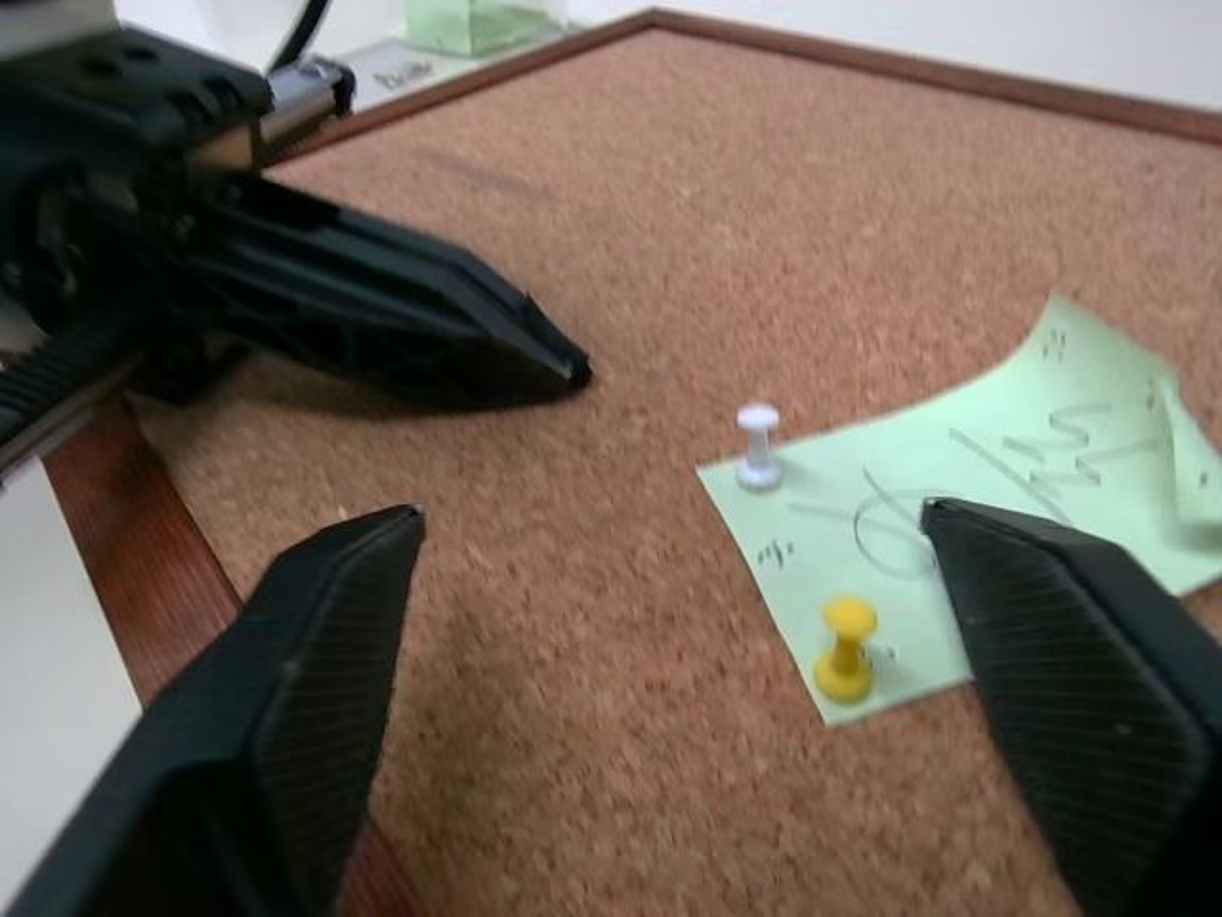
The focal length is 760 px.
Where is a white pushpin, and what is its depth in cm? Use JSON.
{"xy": [757, 419], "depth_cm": 12.8}
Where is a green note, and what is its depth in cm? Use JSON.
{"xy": [1075, 434], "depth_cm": 12.9}
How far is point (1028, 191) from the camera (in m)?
0.19
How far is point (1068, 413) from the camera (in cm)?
13.3
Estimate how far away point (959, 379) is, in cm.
14.4
